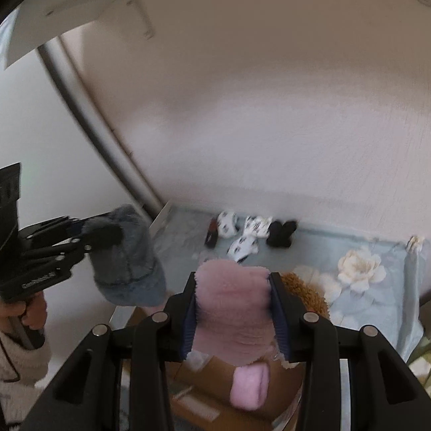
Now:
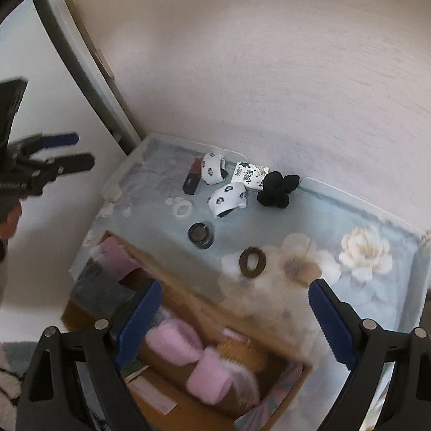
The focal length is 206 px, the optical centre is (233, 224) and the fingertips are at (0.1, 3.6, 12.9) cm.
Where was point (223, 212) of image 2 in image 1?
[240, 259]
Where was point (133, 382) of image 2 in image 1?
[181, 399]
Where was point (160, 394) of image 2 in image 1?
[206, 406]
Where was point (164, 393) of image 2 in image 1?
[210, 406]
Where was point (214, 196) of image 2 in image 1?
[231, 247]
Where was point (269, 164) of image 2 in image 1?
[272, 215]
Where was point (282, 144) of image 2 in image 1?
[280, 198]
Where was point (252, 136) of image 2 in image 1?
[255, 195]
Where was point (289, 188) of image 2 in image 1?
[289, 231]
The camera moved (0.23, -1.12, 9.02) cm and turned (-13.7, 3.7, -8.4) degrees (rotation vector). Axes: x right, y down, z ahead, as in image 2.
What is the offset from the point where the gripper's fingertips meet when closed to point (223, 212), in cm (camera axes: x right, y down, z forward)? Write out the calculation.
In image 1: (240, 259)
Lens distortion: small
Without the rotation = (240, 259) rotated by (13.7, -3.7, 8.4) degrees = (225, 209)
Parallax in y = 209 - 212 = -3 px, too small to triangulate
Depth ≈ 33.8 cm
Right of the camera = (x - centre x) · depth / focal length = (223 - 233) · 33.8 / 206 = -1.6 cm
Down from the camera = (y - centre y) · depth / focal length = (212 - 224) · 33.8 / 206 = -2.0 cm
From the fingertips = (right, down, depth) - fingertips = (-1.6, -2.0, 33.8) - (0.1, 3.6, 12.9) = (-1.7, -5.6, 20.9) cm
Between the fingers? no
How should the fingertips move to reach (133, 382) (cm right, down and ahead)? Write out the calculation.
In image 1: (181, 399)
Lens distortion: large, but it mostly cancels out here
Without the rotation = (181, 399) rotated by (13.7, -3.7, 8.4) degrees = (157, 321)
Parallax in y = 321 - 382 = -61 px
Pixels from centre = 321 - 224 = 97 px
Depth = (focal length · move down - pixels from centre · move ahead) / parallax = (206 · (-1.12) - 97 · 9.02) / (-61) = (-230.72 - 874.94) / (-61) = -1105.66 / (-61) = 18.1 cm
Right of the camera ≈ -12.7 cm
Down from the camera ≈ 20.0 cm
From the fingertips = (right, down, depth) - fingertips = (-12.7, 20.0, 18.1) - (0.1, 3.6, 12.9) = (-12.8, 16.4, 5.2) cm
Between the fingers? no
